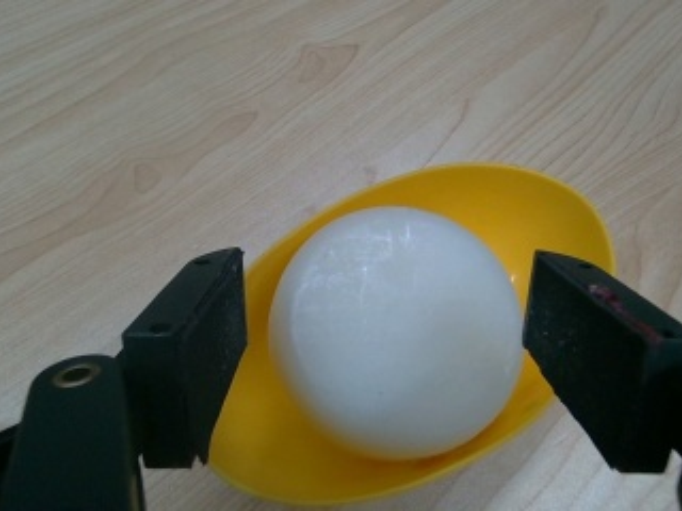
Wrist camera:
How far back from the lens is pixel [20, 84]?
a: 8.6 inches
b: 15.3 inches
c: 27.2 inches
a
Pixel [11, 337] vs pixel [286, 265]: is the first one nearer the camera?
a: Yes
b: No
b
what depth is pixel [145, 422] at
a: 2.8 inches
b: 5.8 inches
c: 0.6 inches
d: 1.3 inches
a
In this picture, how far from the camera is pixel [561, 81]?
a: 5.6 inches
b: 9.3 inches
b
How far back from the lens is pixel [518, 30]?
a: 6.9 inches
b: 9.9 inches
c: 4.9 inches
b
From the camera, how far is pixel [621, 341]?
a: 5.8 inches
b: 1.4 inches
c: 2.8 inches
d: 11.7 inches
c
